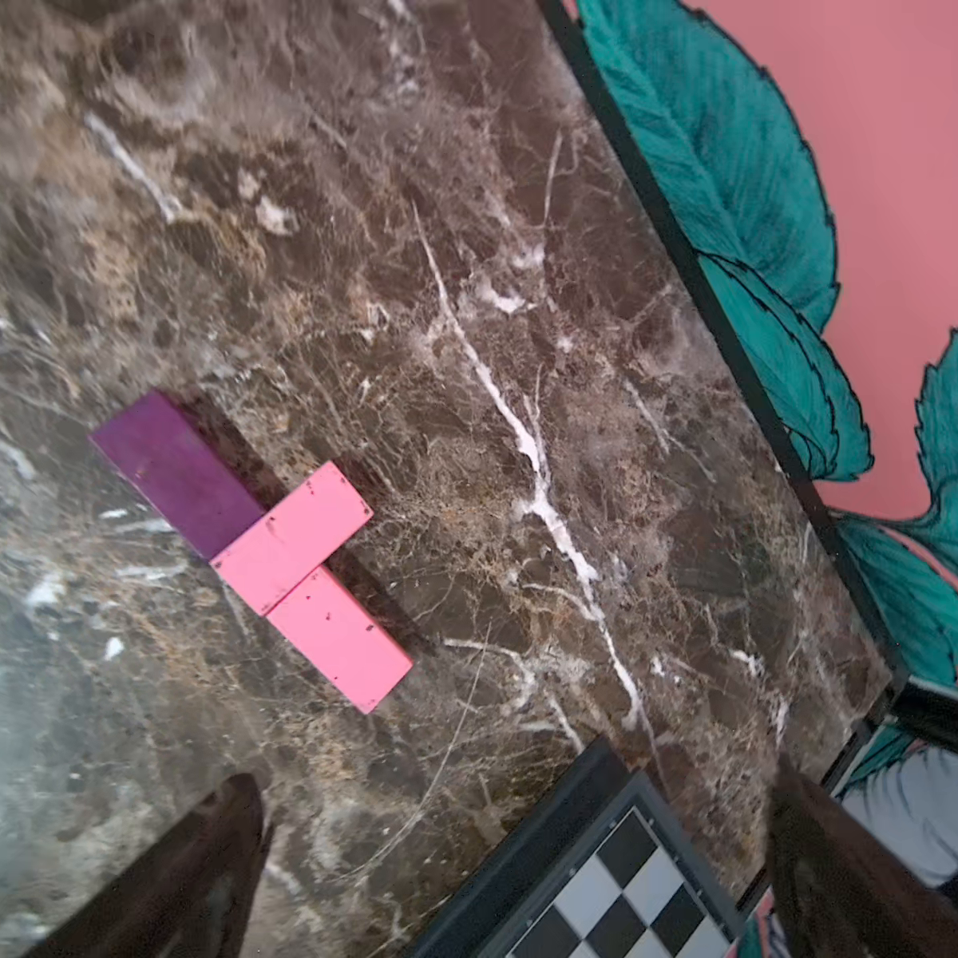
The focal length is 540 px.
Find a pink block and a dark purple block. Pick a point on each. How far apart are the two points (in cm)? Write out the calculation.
Pink block: pixel (318, 616), depth ≈ 23.1 cm
Dark purple block: pixel (148, 441), depth ≈ 20.4 cm
Offset in the image plane ≈ 8.8 cm
Depth offset = 23.1 - 20.4 = 2.7 cm
Total distance = √(offset in the image plane² + depth offset²) = √(8.8² + 2.7²) = 9.2 cm
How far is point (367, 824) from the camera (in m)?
0.256
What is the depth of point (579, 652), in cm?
29.7
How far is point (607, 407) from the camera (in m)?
0.298
